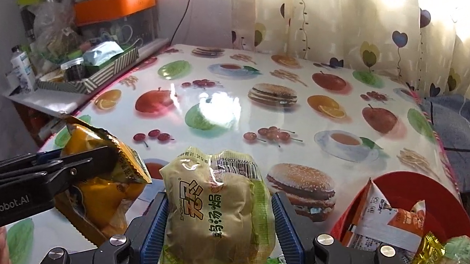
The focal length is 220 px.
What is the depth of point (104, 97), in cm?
43.1
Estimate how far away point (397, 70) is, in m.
0.448
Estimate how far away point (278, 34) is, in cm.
53.1
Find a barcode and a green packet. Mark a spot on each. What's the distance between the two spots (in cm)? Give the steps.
Barcode: at (235, 166), depth ≈ 12.1 cm
Green packet: at (219, 229), depth ≈ 9.8 cm
Gap across the image ≈ 2.9 cm
Depth gap = 12.1 − 9.8 = 2.3 cm
Distance = √(gap across the image² + depth gap²) = √(2.9² + 2.3²) = 3.7 cm
